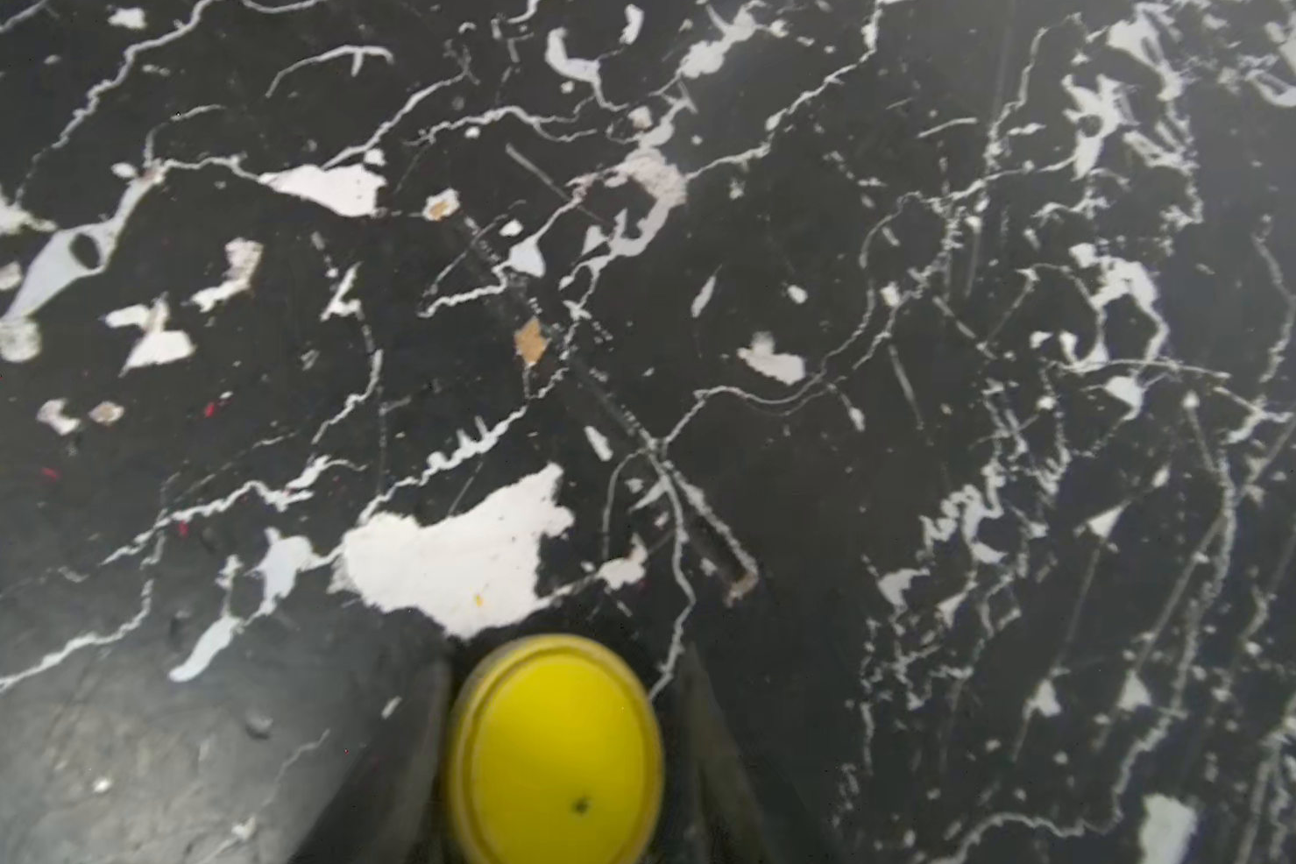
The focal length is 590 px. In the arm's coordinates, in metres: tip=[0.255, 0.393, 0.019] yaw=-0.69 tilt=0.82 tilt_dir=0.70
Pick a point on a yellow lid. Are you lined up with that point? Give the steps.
Yellow lid: pixel (555, 760)
Spot straight below the gripper: (575, 698)
Gap right in the image ≈ -0.005 m
Gap up in the image ≈ -0.005 m
Image right, in the arm's axes = (cos(yaw), sin(yaw)) = (cos(-0.69), sin(-0.69)) = (0.771, -0.637)
Image up, in the arm's axes = (-sin(yaw), cos(yaw)) = (0.637, 0.771)
Move = gap right × image right + gap up × image up = -0.005 × (0.771, -0.637) + (-0.005) × (0.637, 0.771) = (-0.007, -0.001) m
Target = tip + move = (0.255, 0.393) + (-0.007, -0.001) = (0.248, 0.392) m
Distance to move = √((-0.007)² + (-0.001)²) = 0.007 m
Lined up (within 0.02 m)? 0.007 < 0.02, so yes
